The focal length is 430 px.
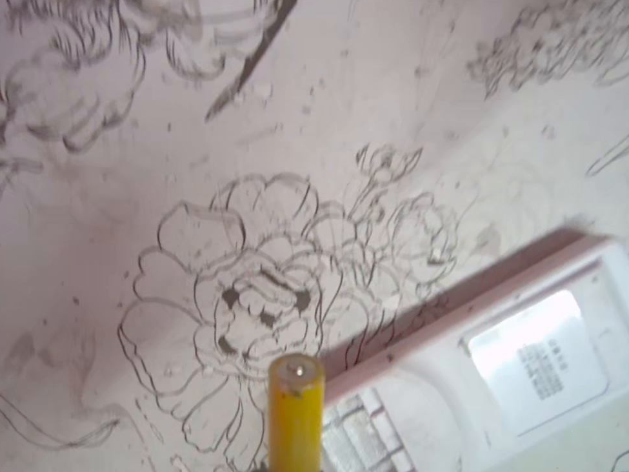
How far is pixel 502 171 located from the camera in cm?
17.6

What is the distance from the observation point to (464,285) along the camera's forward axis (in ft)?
0.58

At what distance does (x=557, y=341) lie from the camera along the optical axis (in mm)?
164

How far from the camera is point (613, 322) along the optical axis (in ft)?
0.54

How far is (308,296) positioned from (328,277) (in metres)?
0.01

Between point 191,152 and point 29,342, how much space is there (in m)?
0.10

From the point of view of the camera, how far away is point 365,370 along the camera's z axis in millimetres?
166

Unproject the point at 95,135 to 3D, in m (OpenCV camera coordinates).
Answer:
(-0.085, -0.036, 0.165)

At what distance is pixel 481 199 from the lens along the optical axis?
176 mm

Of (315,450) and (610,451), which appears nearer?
(315,450)

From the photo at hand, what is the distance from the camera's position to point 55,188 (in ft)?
0.54

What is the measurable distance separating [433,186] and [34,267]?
0.527 feet

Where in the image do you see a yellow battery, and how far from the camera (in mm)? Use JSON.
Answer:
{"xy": [296, 429], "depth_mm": 78}

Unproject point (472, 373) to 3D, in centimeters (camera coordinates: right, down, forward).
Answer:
(5.8, 4.8, 16.4)

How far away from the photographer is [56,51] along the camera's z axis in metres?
0.16

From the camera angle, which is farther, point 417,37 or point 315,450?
point 417,37

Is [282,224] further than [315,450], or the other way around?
[282,224]

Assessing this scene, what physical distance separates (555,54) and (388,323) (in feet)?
0.38
